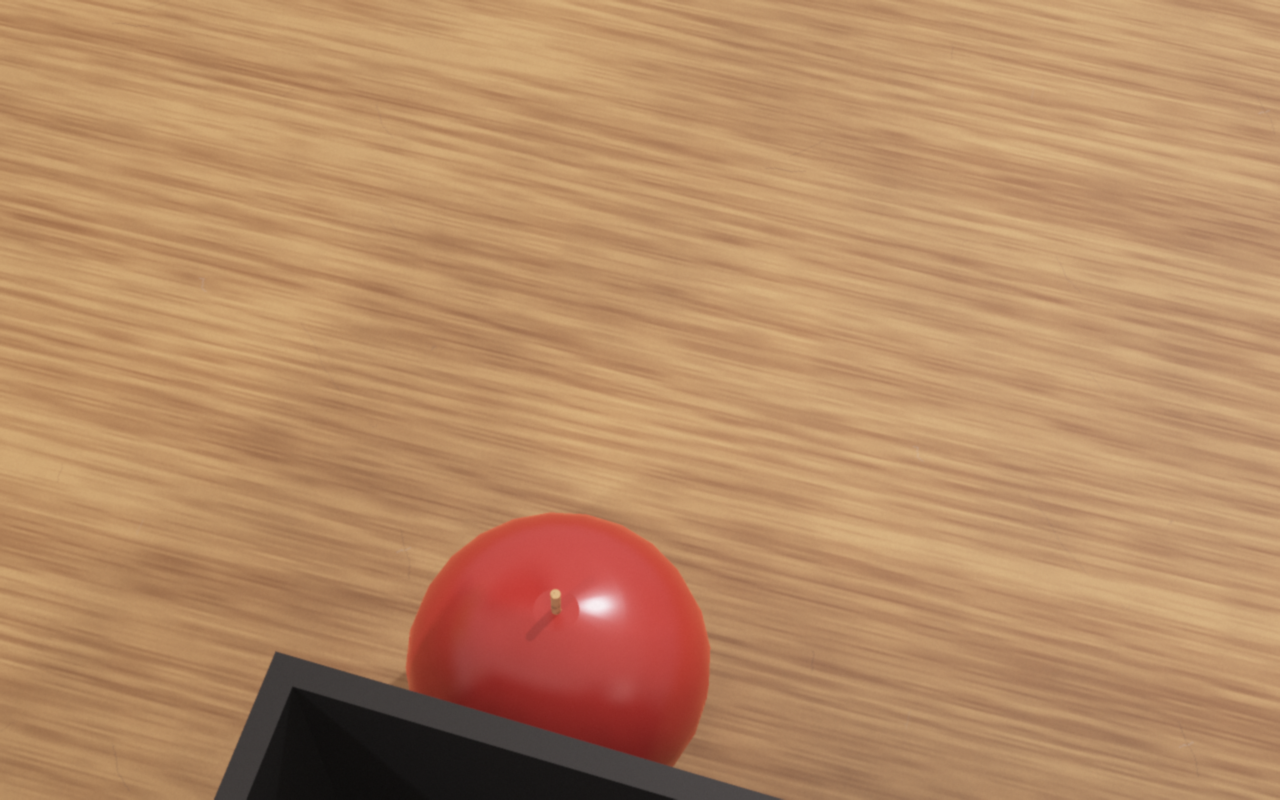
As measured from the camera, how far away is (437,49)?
652 mm

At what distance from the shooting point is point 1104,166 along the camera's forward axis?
633 mm

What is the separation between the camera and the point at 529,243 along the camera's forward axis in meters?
0.614

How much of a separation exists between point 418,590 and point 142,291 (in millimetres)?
139

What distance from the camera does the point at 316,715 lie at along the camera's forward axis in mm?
426

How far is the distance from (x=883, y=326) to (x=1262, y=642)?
0.149 m

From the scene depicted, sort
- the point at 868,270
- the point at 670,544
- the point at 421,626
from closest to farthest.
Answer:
the point at 421,626 < the point at 670,544 < the point at 868,270

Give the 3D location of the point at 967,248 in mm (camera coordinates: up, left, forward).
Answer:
(49, -107, 616)

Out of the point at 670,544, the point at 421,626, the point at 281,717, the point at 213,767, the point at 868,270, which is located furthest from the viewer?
the point at 868,270

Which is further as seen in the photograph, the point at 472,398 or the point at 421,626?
the point at 472,398

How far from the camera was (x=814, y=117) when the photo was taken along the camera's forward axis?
2.103 ft

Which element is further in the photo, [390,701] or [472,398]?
[472,398]

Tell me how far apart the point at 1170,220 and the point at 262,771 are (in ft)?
1.192

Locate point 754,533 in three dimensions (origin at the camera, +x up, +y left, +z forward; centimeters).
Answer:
(-4.0, -3.4, 56.5)

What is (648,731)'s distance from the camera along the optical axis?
47.5cm

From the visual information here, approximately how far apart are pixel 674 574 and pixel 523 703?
0.057 meters

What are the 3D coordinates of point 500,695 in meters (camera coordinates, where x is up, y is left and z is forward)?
(-0.073, 0.035, 0.467)

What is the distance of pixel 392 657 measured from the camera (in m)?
0.544

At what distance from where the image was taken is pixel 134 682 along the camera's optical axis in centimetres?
53.8

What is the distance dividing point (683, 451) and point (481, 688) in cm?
13.4

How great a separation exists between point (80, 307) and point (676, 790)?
29.2 centimetres

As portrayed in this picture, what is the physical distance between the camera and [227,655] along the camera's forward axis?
1.781 feet
